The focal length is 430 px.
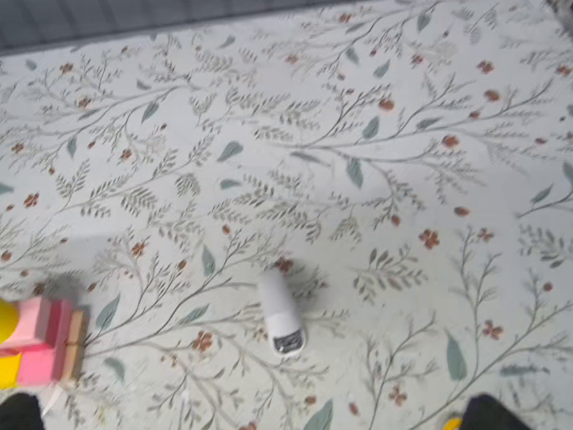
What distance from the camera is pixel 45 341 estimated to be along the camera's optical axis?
321mm

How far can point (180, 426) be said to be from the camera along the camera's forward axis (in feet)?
1.088

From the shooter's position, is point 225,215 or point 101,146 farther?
point 101,146

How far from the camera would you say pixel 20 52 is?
557 mm

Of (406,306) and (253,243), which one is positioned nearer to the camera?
(406,306)

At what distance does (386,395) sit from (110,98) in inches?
16.54

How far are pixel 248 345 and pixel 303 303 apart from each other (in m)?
0.055

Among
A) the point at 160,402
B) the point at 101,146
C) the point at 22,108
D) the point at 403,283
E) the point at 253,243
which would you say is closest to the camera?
the point at 160,402

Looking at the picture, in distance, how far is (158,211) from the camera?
42.1 cm

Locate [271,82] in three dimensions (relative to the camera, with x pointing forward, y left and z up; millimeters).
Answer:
(491, 20, 147)

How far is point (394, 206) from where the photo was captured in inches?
15.93

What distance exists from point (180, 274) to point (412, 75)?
0.319 metres

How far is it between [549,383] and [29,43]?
2.364 feet

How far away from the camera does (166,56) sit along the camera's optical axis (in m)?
0.527

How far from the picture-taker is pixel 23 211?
43.3 centimetres

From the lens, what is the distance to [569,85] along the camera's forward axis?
1.486 ft

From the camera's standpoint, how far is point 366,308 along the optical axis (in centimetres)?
36.3

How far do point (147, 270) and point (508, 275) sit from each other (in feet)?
1.009

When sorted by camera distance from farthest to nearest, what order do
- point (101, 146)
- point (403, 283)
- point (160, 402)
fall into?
point (101, 146) → point (403, 283) → point (160, 402)

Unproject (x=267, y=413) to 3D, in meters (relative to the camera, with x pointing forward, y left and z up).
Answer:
(0.332, 0.016, -0.135)

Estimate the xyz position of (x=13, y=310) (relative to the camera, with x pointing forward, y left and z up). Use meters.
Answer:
(0.311, 0.204, -0.066)

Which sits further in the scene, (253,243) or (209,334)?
(253,243)

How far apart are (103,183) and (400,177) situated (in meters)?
0.303
